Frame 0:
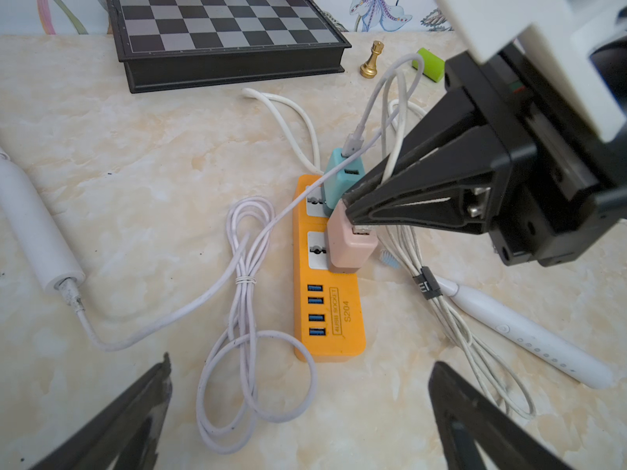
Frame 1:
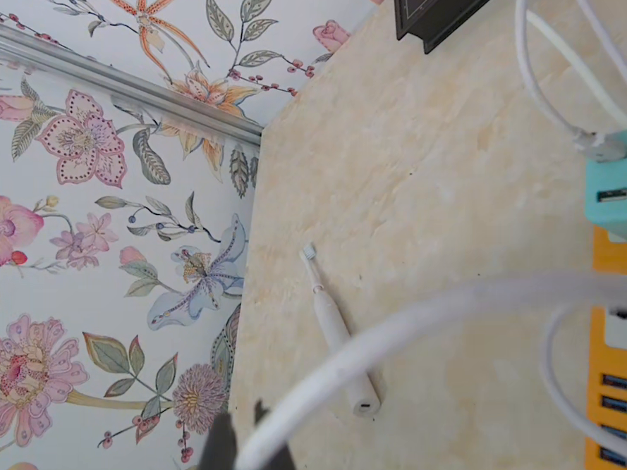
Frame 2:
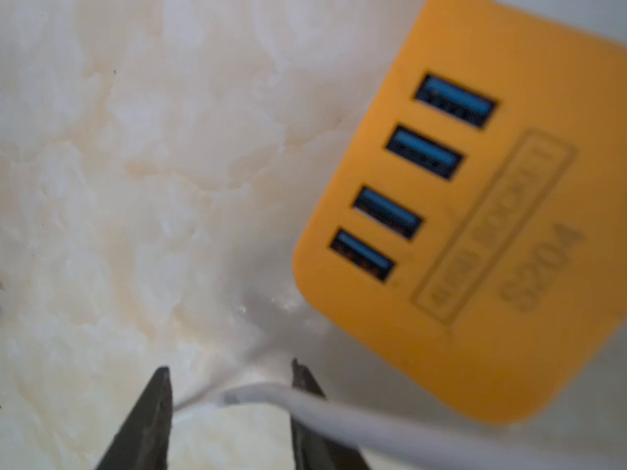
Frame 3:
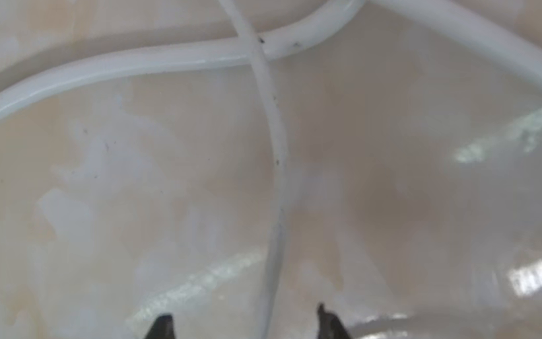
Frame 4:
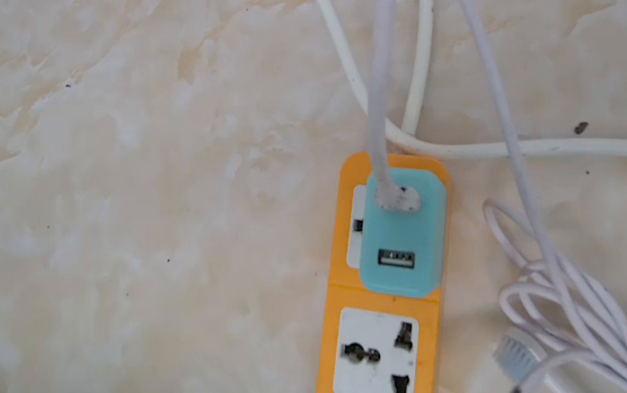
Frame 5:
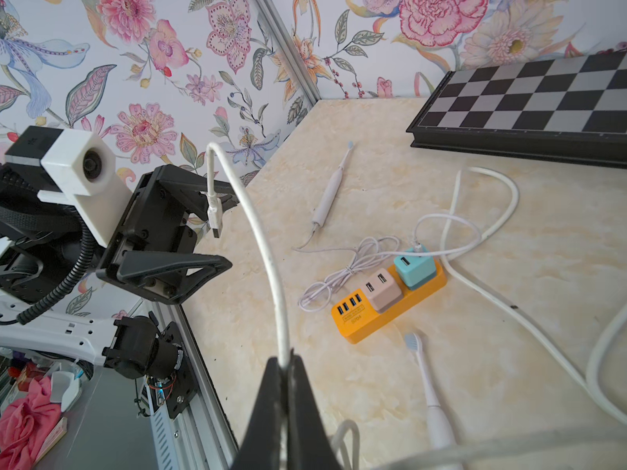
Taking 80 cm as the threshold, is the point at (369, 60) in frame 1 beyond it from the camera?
no
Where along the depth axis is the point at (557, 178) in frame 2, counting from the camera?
6.4 cm or so.
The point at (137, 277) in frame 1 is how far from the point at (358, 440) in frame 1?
Estimated: 44.9 cm.
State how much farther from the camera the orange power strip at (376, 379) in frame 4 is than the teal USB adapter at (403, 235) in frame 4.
by 4.1 cm
